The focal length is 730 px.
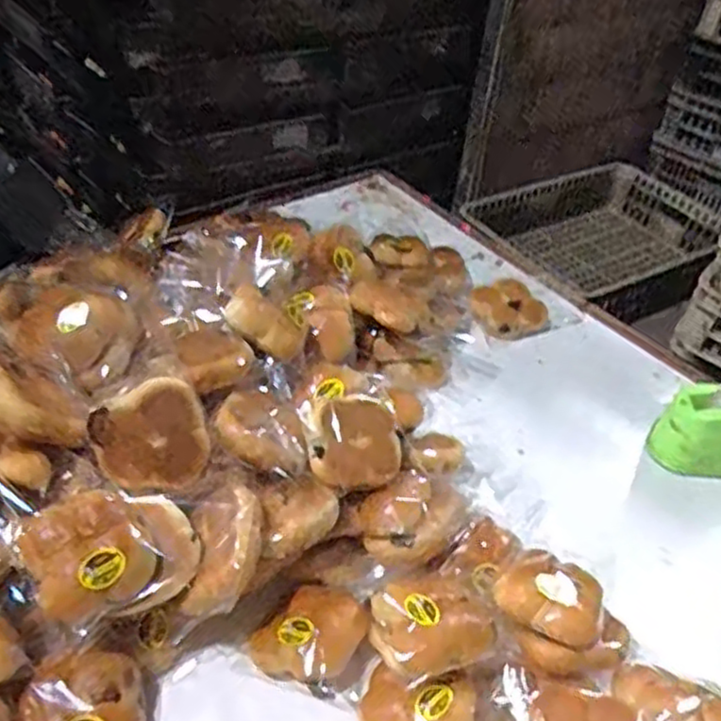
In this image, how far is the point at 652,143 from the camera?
1.79 m

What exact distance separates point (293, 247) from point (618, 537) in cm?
60.0

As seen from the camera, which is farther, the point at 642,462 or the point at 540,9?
the point at 540,9

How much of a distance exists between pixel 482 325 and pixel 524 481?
32.7 centimetres

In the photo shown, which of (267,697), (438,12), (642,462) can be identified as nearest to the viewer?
(267,697)

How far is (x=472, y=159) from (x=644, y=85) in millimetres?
460

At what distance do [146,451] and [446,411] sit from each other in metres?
0.44

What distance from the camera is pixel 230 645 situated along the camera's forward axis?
0.76 metres

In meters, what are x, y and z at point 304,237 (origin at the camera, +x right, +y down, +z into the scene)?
(-0.084, -0.184, 1.093)

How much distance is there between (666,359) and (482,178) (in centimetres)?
58.5

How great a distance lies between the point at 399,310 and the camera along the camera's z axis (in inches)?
39.67

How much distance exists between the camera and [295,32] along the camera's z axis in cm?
131.8

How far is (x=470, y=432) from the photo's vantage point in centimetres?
99.3

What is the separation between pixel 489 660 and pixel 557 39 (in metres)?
1.31

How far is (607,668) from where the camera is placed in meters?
0.72

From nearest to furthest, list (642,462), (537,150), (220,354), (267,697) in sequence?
(267,697)
(220,354)
(642,462)
(537,150)

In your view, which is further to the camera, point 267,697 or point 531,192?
point 531,192

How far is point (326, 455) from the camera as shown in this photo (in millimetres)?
769

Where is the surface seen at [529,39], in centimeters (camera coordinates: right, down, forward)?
(35.0, -66.4, 151.1)

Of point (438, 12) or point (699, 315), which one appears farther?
point (438, 12)

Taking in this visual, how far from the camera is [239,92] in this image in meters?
1.33

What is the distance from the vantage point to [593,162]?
1.77 metres

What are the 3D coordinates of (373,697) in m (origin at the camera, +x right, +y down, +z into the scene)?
(0.012, 0.325, 0.704)
